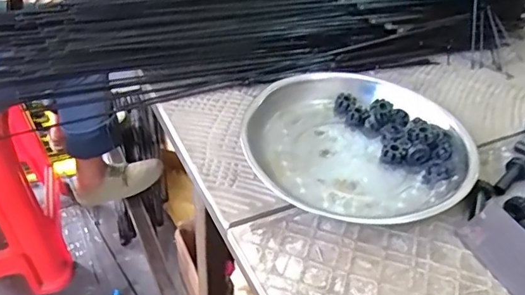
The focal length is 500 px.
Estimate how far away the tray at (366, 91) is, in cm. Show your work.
Edges: (241, 123), (478, 175)
Physical span: about 20.8 cm
Span in the image = sqrt((478 - 241)^2 + (175 - 123)^2) = 243 px
Depth = focal length * physical span / span in the image = 500 * 20.8 / 243 = 42.8 cm
